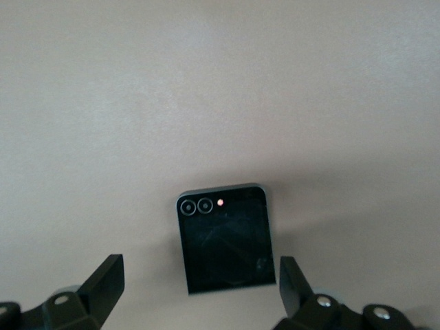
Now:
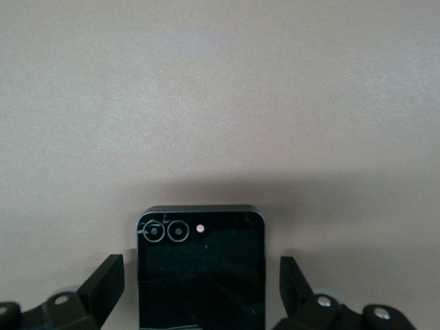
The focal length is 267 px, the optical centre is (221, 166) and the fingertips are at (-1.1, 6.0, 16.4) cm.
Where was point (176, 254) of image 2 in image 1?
[205, 222]
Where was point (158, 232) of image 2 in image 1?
[191, 208]
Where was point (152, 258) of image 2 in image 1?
[189, 227]
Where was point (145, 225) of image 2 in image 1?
[182, 203]
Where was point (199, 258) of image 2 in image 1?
[221, 223]
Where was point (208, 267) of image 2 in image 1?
[230, 230]
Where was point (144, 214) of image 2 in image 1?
[179, 197]
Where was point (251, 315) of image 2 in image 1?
[258, 270]
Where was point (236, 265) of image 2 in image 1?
[251, 228]
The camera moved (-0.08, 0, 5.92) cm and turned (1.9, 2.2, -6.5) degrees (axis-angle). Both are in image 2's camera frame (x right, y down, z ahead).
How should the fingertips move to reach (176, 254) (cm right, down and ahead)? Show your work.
Match in image 1: (205, 222)
Lens distortion: small
Corrected for the turn = (205, 222) rotated by (-1.9, -2.2, 6.5) degrees = (188, 229)
Parallax in y = 229 - 254 = -25 px
Pixels from centre = 229 - 166 = 63 px
Depth = (focal length * move down - pixels from centre * move ahead) / parallax = (267 * 0 - 63 * 5.92) / (-25) = (0 - 372.96) / (-25) = -372.96 / (-25) = 14.9 cm
Right of the camera = (x - centre x) * depth / focal length = (176 - 221) * 14.9 / 267 = -2.5 cm
Down from the camera = (y - centre y) * depth / focal length = (254 - 166) * 14.9 / 267 = 4.9 cm
From the fingertips = (right, down, depth) - fingertips = (-2.5, 4.9, 14.9) - (-1.1, 6.0, 16.4) = (-1.4, -1.1, -1.5) cm
Would the fingertips close on that exact spot? maybe
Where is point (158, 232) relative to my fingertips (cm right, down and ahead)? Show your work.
Match in image 1: (191, 208)
Lens distortion: small
Corrected for the turn = (191, 208) rotated by (-1.9, -2.2, 6.5) degrees = (175, 213)
Parallax in y = 213 - 232 = -19 px
Pixels from centre = 213 - 166 = 47 px
Depth = (focal length * move down - pixels from centre * move ahead) / parallax = (267 * 0 - 47 * 5.92) / (-19) = (0 - 278.24) / (-19) = -278.24 / (-19) = 14.6 cm
Right of the camera = (x - centre x) * depth / focal length = (158 - 221) * 14.6 / 267 = -3.4 cm
Down from the camera = (y - centre y) * depth / focal length = (232 - 166) * 14.6 / 267 = 3.6 cm
From the fingertips = (right, down, depth) - fingertips = (-3.4, 3.6, 14.6) - (-1.1, 6.0, 16.4) = (-2.3, -2.4, -1.8) cm
Would the fingertips close on that exact spot? no
